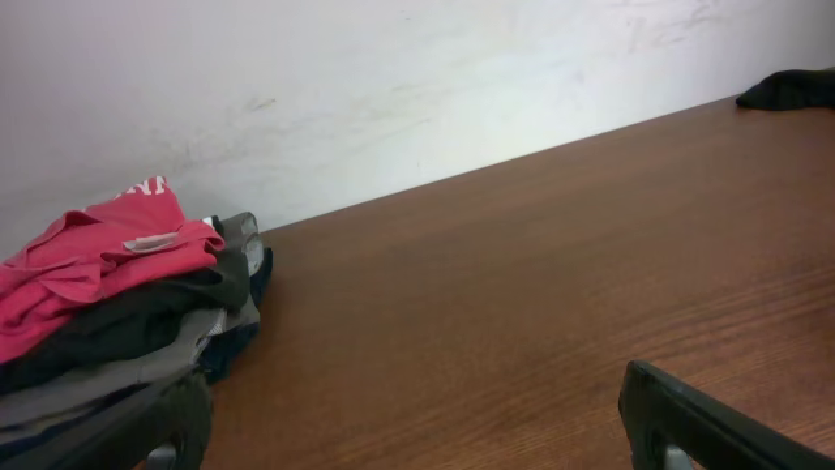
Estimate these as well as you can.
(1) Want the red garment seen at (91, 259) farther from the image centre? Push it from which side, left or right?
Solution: right
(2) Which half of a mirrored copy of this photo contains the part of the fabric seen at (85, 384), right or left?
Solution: right
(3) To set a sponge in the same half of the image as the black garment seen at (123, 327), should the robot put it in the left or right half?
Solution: left
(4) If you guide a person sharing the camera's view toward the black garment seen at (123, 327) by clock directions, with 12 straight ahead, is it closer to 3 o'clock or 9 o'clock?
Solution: 9 o'clock
